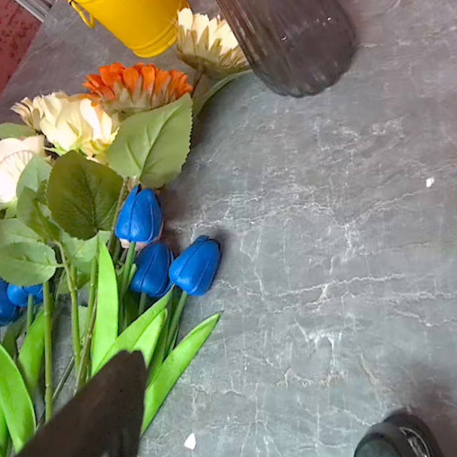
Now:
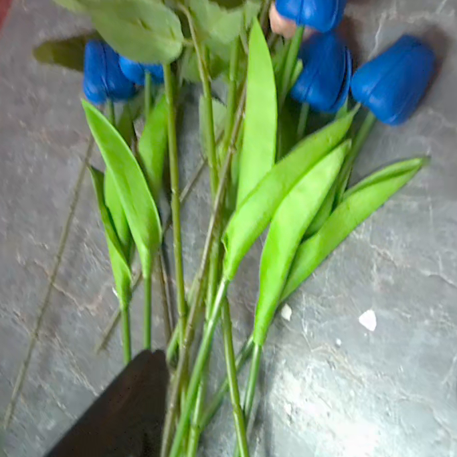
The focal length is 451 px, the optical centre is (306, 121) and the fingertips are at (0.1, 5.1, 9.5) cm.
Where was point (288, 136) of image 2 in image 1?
[129, 318]
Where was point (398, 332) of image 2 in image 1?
[209, 442]
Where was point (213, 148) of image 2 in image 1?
[79, 342]
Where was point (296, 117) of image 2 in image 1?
[136, 304]
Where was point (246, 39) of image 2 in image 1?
[98, 256]
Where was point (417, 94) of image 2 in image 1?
[210, 271]
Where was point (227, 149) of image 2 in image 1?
[87, 336]
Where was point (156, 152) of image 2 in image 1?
[34, 358]
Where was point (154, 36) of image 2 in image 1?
[35, 265]
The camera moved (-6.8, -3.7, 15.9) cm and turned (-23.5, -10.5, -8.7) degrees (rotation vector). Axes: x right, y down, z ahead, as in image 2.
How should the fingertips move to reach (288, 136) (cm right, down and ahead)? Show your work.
Match in image 1: (129, 318)
Lens distortion: small
Without the rotation = (129, 318) rotated by (23.5, 10.5, 8.7) degrees = (218, 98)
Parallax in x = 218 - 288 = -70 px
Pixels from centre = 218 - 306 = -88 px
Depth = (focal length × move right - pixels from centre × move ahead) / parallax = (451 × (-6.8) - (-88) × 15.9) / (-70) = (-3066.8 - (-1399.2)) / (-70) = -1667.6 / (-70) = 23.8 cm
Right of the camera = (x - centre x) × depth / focal length = (288 - 306) × 23.8 / 451 = -0.9 cm
Down from the camera = (y - centre y) × depth / focal length = (136 - 121) × 23.8 / 451 = 0.8 cm
From the fingertips = (right, down, depth) - fingertips = (-0.9, 0.8, 23.8) - (0.1, 5.1, 9.5) = (-1.0, -4.3, 14.3) cm
Between the fingers? no
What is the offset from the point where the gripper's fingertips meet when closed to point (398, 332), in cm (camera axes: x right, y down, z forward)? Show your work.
Match in image 1: (209, 442)
Lens distortion: small, but non-square pixels can throw off triangulation
Depth ≈ 21.6 cm
Right of the camera ≈ 4.4 cm
Down from the camera ≈ 9.4 cm
From the fingertips = (right, down, depth) - fingertips = (4.4, 9.4, 21.6) - (0.1, 5.1, 9.5) = (4.3, 4.3, 12.1) cm
Between the fingers? no
